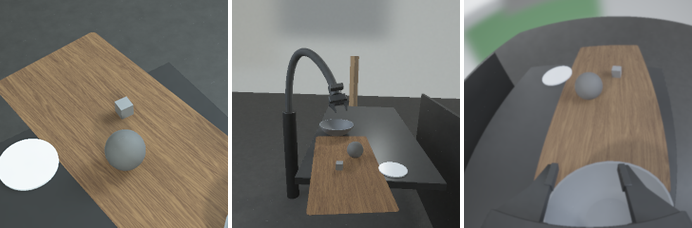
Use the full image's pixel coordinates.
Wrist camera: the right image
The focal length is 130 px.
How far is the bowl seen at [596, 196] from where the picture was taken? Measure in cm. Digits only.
18.6
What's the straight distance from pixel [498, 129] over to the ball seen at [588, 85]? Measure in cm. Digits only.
28.2
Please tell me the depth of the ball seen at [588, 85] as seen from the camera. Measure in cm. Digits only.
27.9
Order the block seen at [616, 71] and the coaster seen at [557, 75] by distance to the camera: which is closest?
block
